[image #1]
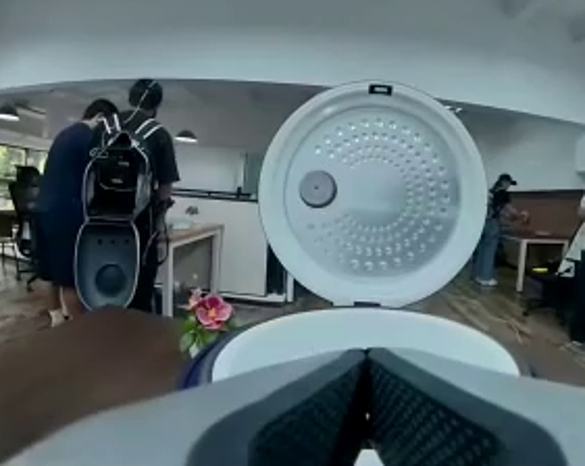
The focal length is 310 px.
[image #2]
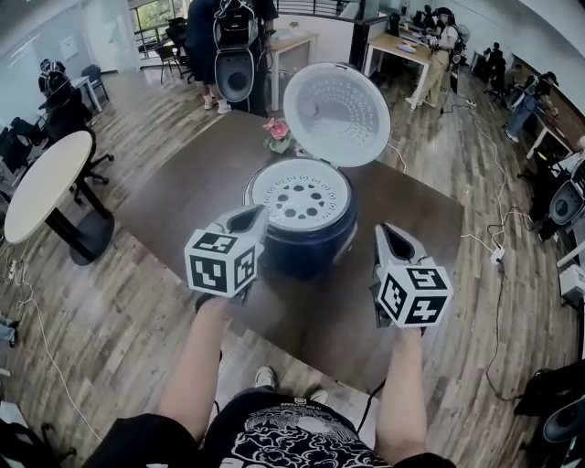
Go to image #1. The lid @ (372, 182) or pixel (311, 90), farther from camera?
pixel (311, 90)
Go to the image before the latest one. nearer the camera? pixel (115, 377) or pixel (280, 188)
pixel (280, 188)
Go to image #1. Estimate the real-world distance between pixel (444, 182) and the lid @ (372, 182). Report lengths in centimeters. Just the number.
9
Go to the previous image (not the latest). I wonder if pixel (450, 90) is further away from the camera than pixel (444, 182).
yes
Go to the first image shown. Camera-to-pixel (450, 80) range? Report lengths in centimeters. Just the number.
287
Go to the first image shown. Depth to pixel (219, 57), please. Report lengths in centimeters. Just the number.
317
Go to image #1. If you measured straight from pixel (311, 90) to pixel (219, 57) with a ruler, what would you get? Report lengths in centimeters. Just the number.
110
